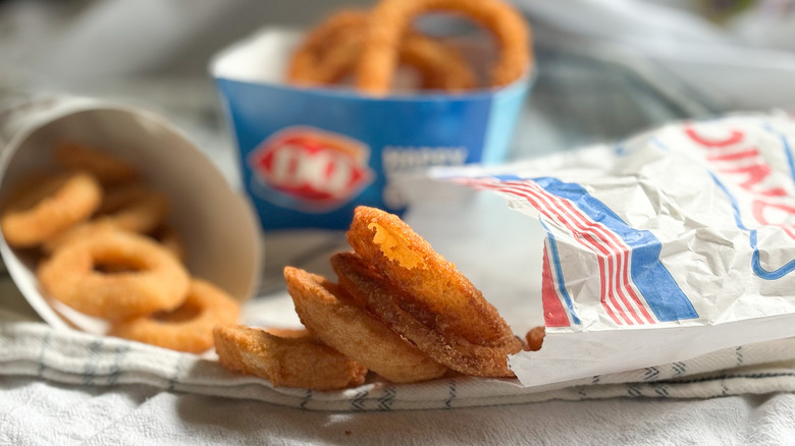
> In this image, which is closer: the paper packaging at (346, 136) or the pile of onion rings at (380, 316)? Reply in plain English.
Checking the paper packaging at (346, 136) against the pile of onion rings at (380, 316), the one with less depth is the pile of onion rings.
> Looking at this picture, how long is the pile of onion rings at (380, 316), in cm? No need to be exact. Reply in plain English.
The real-world length of the pile of onion rings at (380, 316) comes to approximately 10 centimeters.
> With the gripper opened to 30 centimeters, will the paper packaging at (346, 136) fit between the fingers? Yes or no?
Yes.
